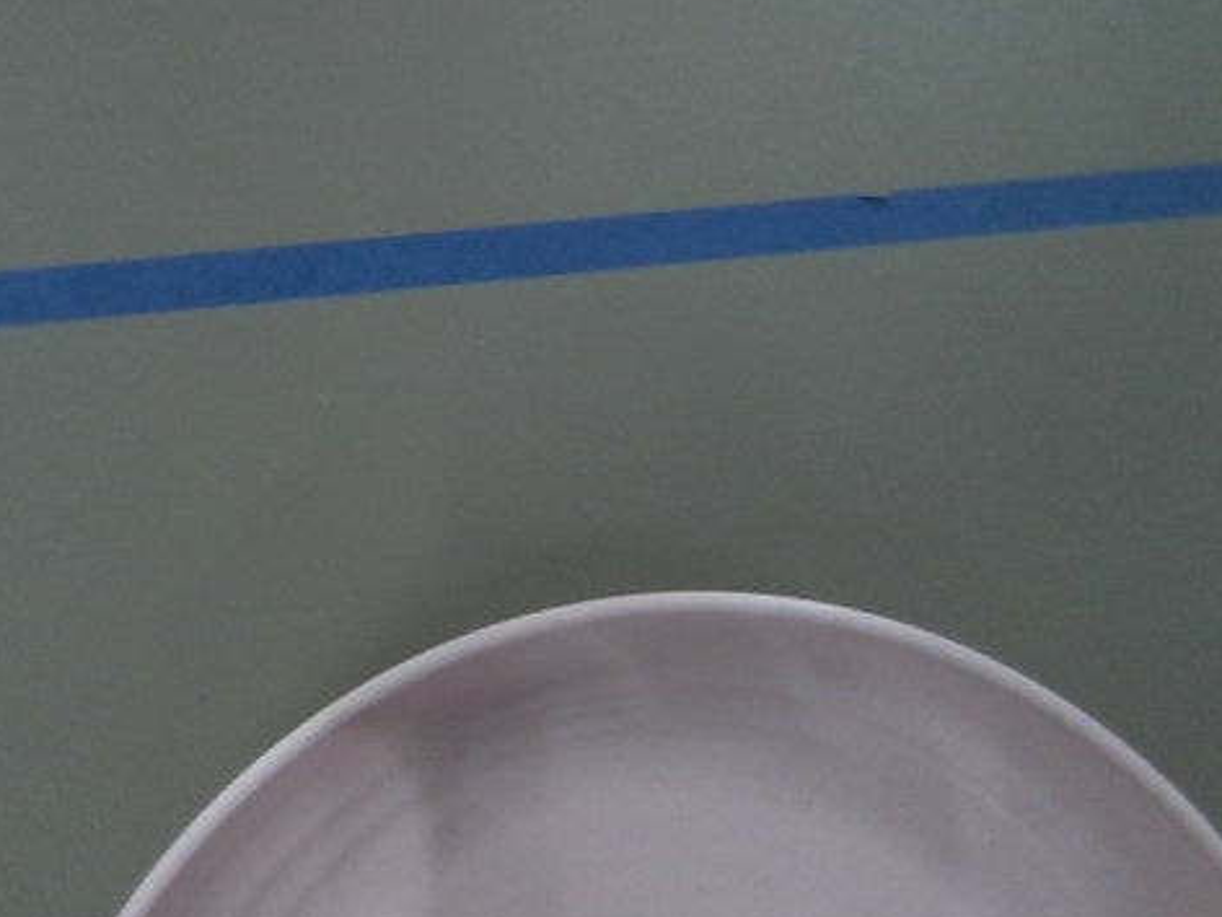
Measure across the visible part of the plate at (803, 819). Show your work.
Physical size ≈ 14.8 cm
Edge pixels: (182, 835), (1215, 835)
Size in the image = 1215 − 182 = 1033 px
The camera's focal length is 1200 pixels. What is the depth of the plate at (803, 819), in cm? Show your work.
Depth = focal length × physical size ÷ size in the image = 1200 × 14.8 ÷ 1033 = 17.2 cm
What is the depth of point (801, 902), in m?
0.183
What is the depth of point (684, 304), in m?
0.203
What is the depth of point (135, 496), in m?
0.193
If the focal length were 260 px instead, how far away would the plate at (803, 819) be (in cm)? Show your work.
Depth = focal length × physical size ÷ size in the image = 260 × 14.8 ÷ 1033 = 3.7 cm
